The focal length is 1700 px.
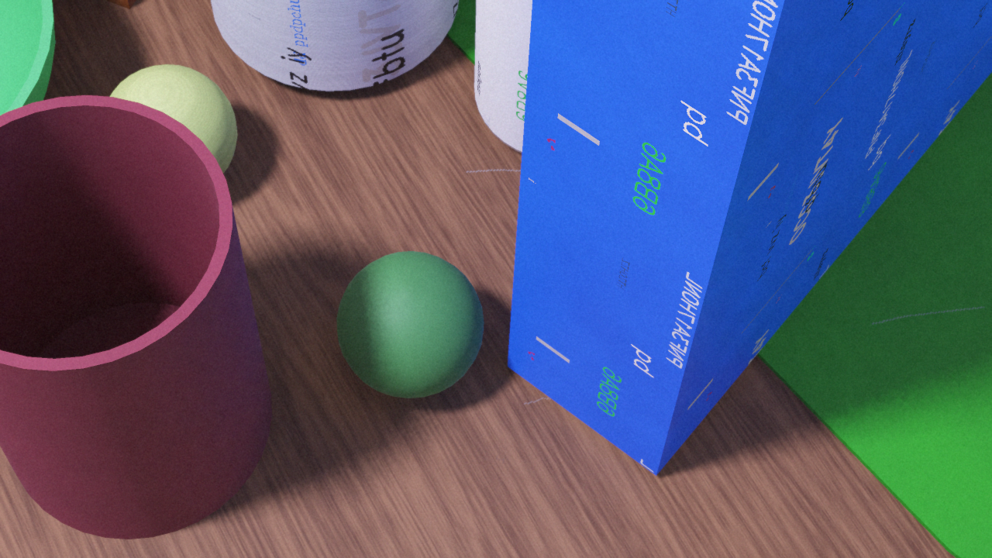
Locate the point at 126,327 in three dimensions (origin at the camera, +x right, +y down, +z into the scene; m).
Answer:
(-0.106, 0.014, 0.489)

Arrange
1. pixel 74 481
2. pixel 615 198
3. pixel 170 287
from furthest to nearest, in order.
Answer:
pixel 170 287 > pixel 74 481 > pixel 615 198

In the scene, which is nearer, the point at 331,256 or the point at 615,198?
the point at 615,198

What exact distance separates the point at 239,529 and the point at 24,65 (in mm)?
160

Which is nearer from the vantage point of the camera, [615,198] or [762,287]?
[615,198]

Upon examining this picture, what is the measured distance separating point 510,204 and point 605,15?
0.19 m

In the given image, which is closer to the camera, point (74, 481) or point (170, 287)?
point (74, 481)

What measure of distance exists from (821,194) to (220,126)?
0.18m

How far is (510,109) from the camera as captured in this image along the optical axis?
19.86 inches

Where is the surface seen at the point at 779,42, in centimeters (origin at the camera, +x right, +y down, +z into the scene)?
(5.1, -4.2, 30.6)

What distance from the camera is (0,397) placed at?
1.292 ft

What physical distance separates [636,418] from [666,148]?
0.399ft

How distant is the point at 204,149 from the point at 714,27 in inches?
5.63

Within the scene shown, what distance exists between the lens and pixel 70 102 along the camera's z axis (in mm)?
408

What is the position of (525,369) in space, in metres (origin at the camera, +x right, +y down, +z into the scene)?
(0.008, 0.025, 0.480)

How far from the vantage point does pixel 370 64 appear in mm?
519

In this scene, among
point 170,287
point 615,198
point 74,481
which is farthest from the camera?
point 170,287

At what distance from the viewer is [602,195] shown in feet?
1.25

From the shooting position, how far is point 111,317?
1.609 ft

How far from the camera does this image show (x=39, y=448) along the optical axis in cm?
41.4

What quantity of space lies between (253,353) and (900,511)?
0.600 ft

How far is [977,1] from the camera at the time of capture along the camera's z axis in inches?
17.61

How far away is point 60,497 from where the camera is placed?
0.44 m
